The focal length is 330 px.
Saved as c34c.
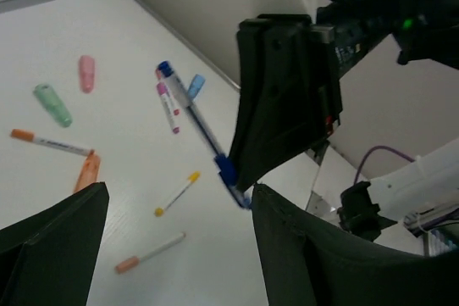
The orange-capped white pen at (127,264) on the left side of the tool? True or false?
True.
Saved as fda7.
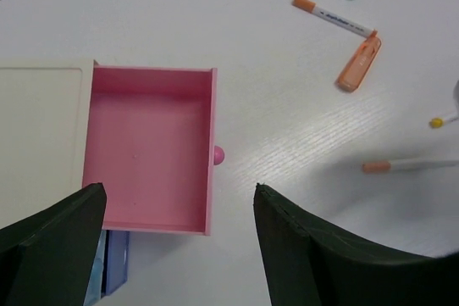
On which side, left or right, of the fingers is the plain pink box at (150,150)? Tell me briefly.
Looks like left.
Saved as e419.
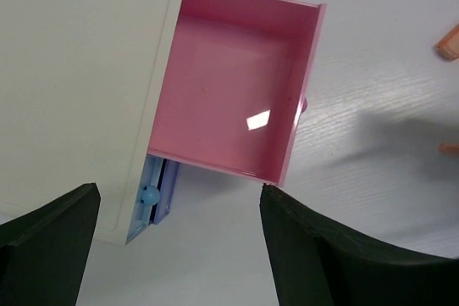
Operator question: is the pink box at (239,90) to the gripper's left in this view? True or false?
False.
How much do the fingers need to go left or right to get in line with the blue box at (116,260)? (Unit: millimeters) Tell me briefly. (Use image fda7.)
Looks like 77 mm left.
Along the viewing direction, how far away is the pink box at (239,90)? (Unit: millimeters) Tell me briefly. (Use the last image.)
It's 331 mm away.
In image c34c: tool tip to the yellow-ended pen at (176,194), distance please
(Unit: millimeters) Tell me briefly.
Around 423 mm to the yellow-ended pen at (176,194).
